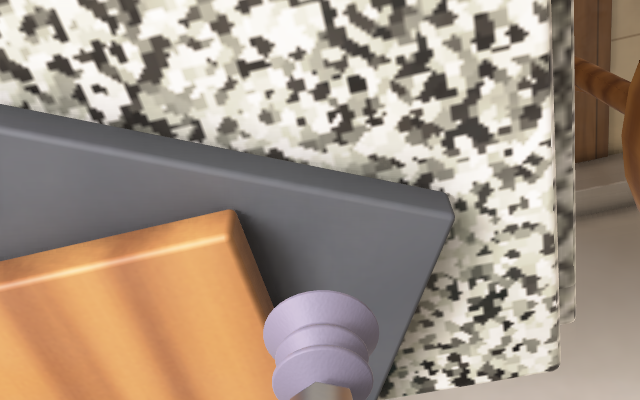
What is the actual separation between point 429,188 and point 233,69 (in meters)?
0.07

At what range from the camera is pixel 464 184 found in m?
0.18

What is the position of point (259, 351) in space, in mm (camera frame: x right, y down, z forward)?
(-18, 44, 179)

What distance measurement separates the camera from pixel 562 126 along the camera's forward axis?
0.22m

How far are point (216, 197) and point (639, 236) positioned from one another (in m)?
1.12

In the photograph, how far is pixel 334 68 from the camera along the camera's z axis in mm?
162

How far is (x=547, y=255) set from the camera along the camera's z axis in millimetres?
197

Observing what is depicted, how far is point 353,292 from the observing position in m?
0.19

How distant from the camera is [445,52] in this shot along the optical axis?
0.16m

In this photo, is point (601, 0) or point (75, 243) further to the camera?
point (601, 0)

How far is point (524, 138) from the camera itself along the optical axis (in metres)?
0.17

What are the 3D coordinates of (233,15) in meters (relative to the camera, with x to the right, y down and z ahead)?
(-0.022, -0.046, 0.154)

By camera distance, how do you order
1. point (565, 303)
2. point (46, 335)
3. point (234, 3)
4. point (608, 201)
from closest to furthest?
point (234, 3), point (46, 335), point (565, 303), point (608, 201)

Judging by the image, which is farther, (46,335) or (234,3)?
(46,335)

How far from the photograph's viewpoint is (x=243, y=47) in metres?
0.16

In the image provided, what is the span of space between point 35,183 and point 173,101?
42mm

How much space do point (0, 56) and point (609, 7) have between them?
44.39 inches

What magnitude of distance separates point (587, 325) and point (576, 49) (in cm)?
49.3

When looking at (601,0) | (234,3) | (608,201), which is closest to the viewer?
(234,3)

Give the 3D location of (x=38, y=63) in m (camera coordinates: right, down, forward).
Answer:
(-0.073, -0.035, 0.160)

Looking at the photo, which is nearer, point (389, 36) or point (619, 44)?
point (389, 36)

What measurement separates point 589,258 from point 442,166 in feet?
3.36

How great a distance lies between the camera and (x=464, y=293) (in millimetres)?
206
